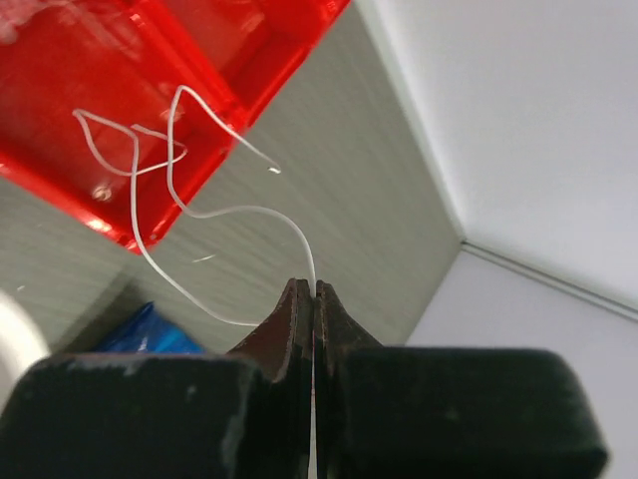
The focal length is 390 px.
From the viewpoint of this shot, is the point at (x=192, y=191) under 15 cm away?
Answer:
No.
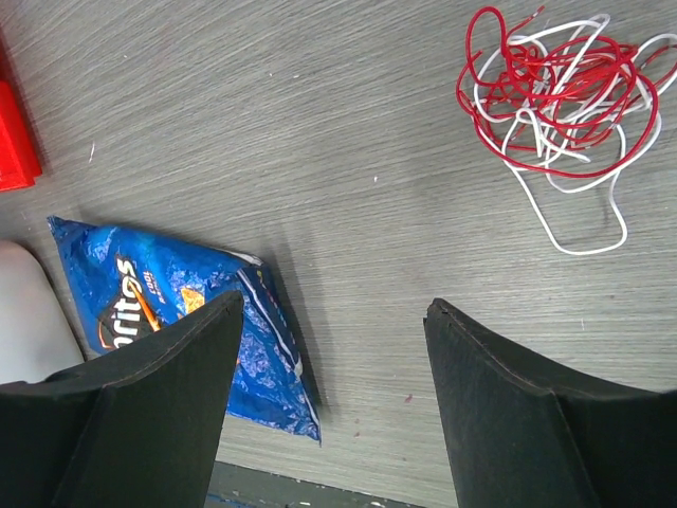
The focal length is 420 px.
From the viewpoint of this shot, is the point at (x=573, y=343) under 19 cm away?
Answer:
No.
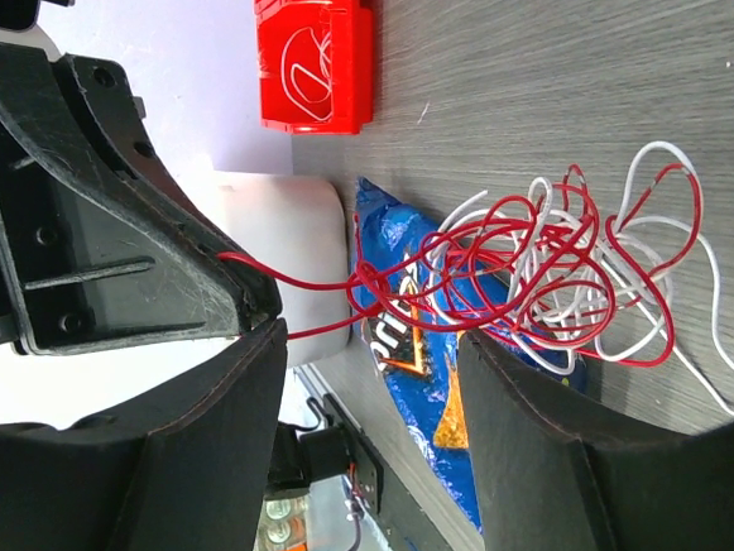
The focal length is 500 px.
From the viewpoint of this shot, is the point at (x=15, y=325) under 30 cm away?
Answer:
Yes.
